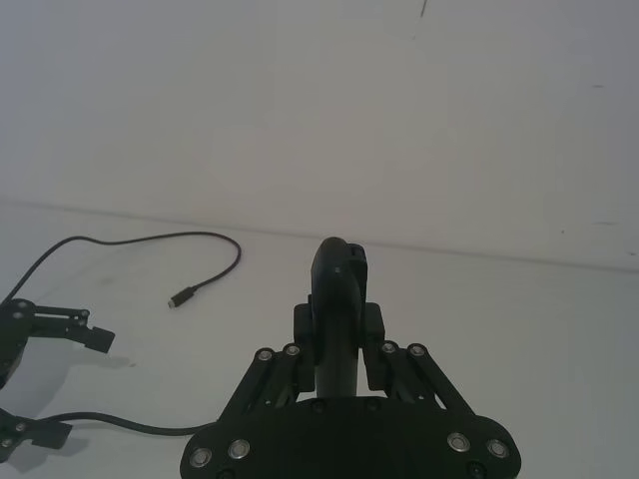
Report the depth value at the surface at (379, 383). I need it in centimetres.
14.5
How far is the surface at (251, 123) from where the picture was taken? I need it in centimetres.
48.4
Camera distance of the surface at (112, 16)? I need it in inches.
17.6
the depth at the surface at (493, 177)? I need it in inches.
18.7
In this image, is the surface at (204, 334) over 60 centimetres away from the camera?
no
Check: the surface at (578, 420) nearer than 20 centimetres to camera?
no
